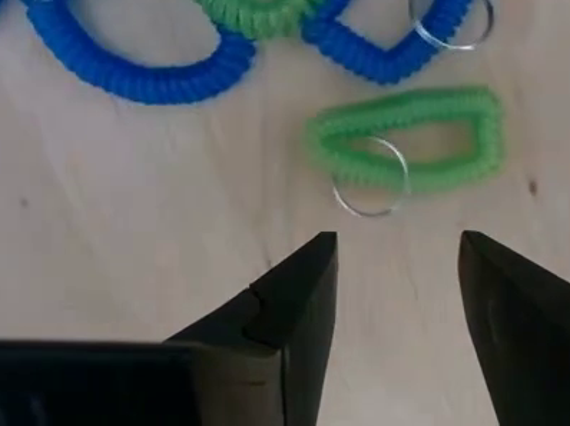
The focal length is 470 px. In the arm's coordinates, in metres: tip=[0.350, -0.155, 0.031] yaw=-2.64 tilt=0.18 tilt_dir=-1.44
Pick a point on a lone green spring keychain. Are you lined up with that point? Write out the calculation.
Lone green spring keychain: pixel (410, 145)
Spot straight below the gripper: (370, 215)
Error right in the image ≈ 0.012 m
Error up in the image ≈ 0.021 m
Image right, in the arm's axes = (cos(yaw), sin(yaw)) = (cos(-2.64), sin(-2.64)) = (-0.877, -0.481)
Image up, in the arm's axes = (-sin(yaw), cos(yaw)) = (0.481, -0.877)
Move = error right × image right + error up × image up = 0.012 × (-0.877, -0.481) + 0.021 × (0.481, -0.877) = (0.000, -0.024) m
New position = tip + move = (0.350, -0.155) + (0.000, -0.024) = (0.350, -0.179) m
Length of the move = √(0.000² + (-0.024)²) = 0.024 m
Lined up (within 0.02 m)? 0.024 ≥ 0.02, so no
